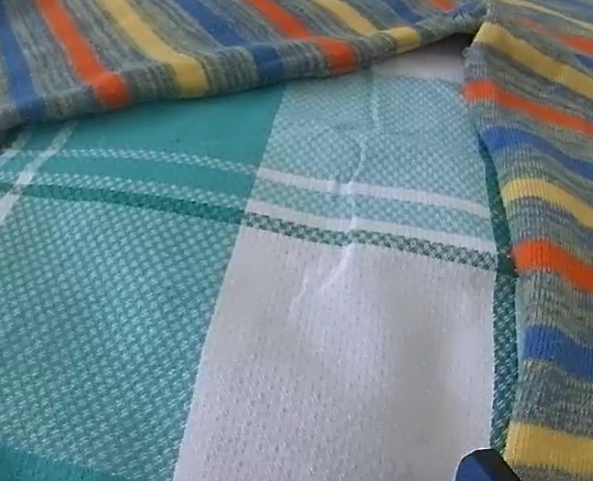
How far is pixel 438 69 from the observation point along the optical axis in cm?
22.6

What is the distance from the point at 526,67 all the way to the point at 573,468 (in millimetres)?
162

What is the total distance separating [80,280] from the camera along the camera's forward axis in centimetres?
14.8

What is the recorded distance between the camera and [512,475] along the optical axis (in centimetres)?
9.3

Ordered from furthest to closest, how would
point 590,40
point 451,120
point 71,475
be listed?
point 590,40 → point 451,120 → point 71,475

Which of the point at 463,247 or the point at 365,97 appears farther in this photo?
the point at 365,97

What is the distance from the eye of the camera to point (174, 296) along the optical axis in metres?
0.15

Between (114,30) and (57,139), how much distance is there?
0.07 m

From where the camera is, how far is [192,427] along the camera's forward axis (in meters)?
0.12

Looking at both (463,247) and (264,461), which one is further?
(463,247)

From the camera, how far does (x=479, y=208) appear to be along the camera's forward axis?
0.18 metres

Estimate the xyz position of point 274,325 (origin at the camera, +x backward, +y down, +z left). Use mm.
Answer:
(-144, 22, 6)

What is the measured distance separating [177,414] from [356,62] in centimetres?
15.5

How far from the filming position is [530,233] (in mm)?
160

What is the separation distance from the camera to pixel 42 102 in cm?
18.4

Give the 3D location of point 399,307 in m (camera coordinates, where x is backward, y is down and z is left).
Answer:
(-0.149, 0.018, -0.028)

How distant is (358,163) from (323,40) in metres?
0.07

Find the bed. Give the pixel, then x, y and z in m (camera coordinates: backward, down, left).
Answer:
(135, 326), at (-0.140, 0.022, 0.041)
